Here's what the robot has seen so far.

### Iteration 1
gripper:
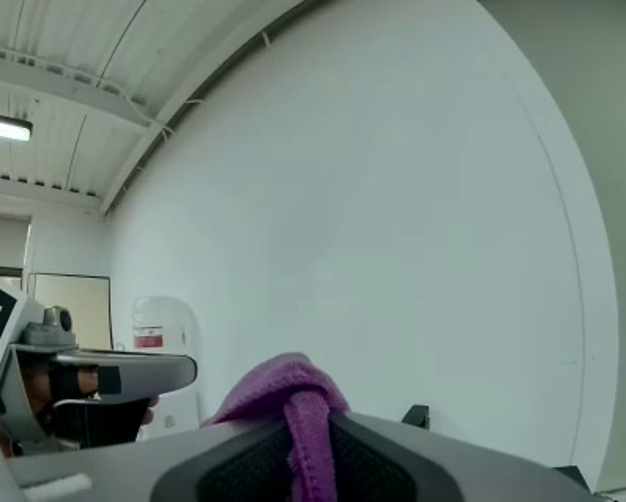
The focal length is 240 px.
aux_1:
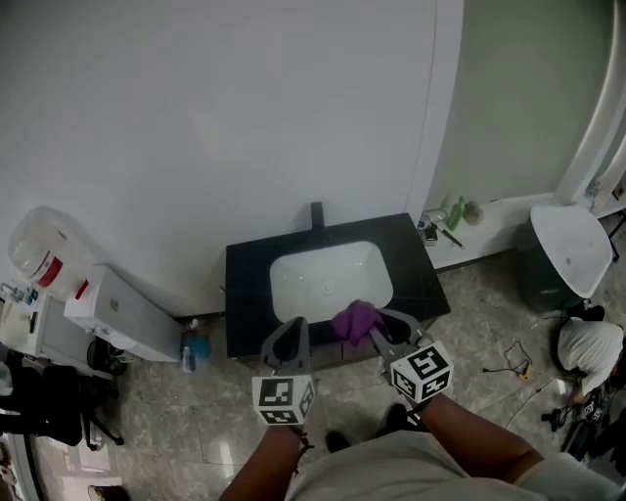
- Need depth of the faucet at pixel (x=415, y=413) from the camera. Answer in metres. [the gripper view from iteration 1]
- I'd estimate 0.45 m.

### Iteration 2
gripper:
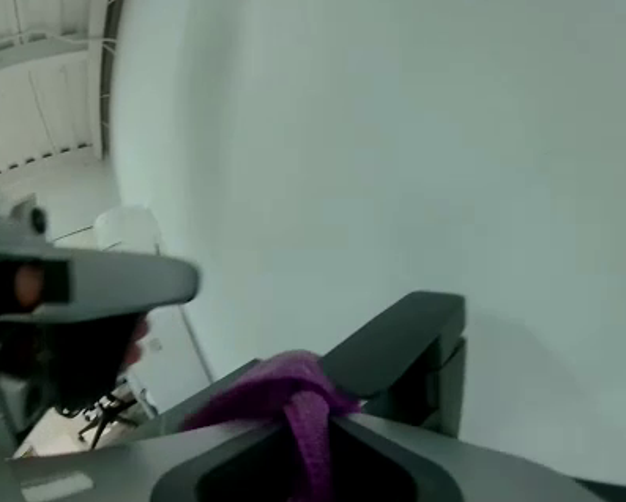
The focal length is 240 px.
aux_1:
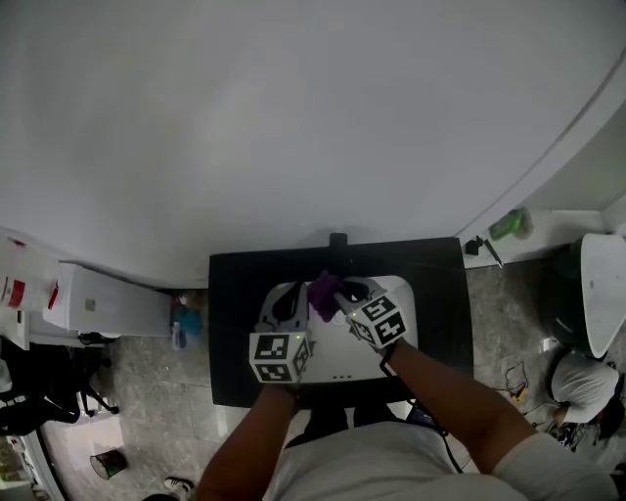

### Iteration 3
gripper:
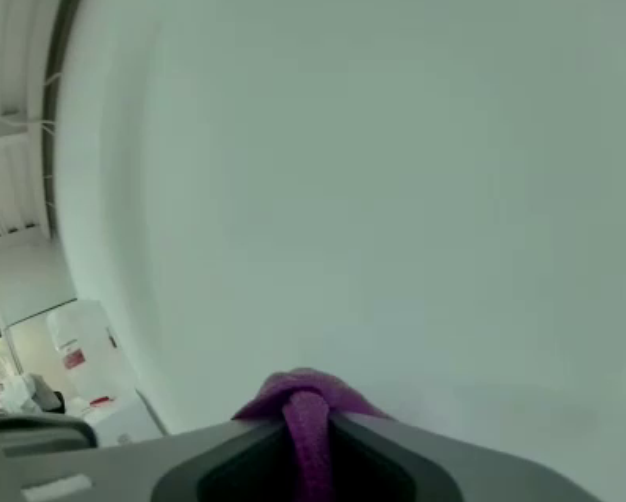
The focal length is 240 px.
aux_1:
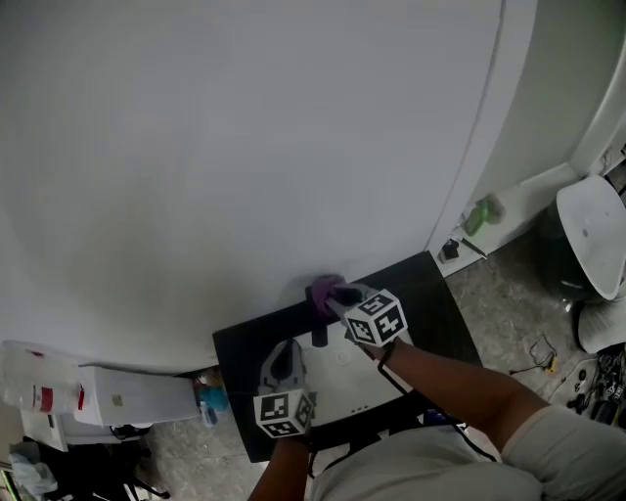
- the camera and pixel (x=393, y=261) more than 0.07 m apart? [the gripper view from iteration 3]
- Yes
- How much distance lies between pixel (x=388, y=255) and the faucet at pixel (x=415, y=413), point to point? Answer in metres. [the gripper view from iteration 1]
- Looks like 0.42 m.
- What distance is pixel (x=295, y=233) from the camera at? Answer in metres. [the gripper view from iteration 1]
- The depth is 0.84 m.
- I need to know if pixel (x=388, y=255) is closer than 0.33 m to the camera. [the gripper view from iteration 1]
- No
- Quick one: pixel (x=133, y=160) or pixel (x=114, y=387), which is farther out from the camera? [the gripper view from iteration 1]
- Pixel (x=133, y=160).
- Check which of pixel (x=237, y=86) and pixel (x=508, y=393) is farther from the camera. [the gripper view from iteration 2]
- Pixel (x=237, y=86) is the farther one.
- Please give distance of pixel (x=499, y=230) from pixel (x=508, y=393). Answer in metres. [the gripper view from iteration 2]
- Around 0.14 m.
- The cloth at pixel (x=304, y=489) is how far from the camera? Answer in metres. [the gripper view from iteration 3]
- Depth: 0.06 m.
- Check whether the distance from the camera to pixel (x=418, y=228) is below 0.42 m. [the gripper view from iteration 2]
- Yes
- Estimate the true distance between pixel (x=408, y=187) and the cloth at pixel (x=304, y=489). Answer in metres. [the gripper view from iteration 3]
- That's roughly 0.15 m.
